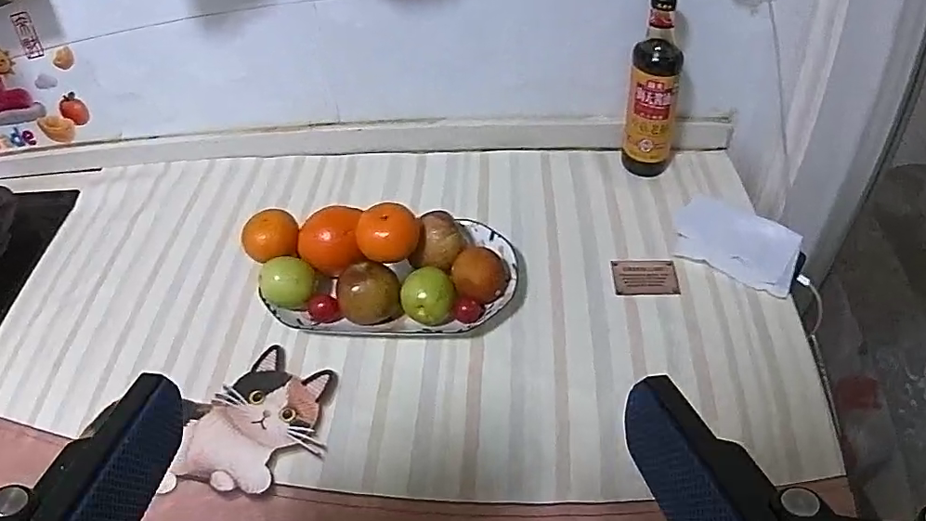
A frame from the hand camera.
Input: How wide is the orange at 387,231, so I know how far to open the claw?
Output: 6.3cm
Input: I'd like to know the distance between the orange at 387,231 and the sauce bottle at 656,56.
Output: 37.0cm
Input: Judging from the image, how far is the plate at 496,240 from the green apple at 429,294?
Output: 12.1cm
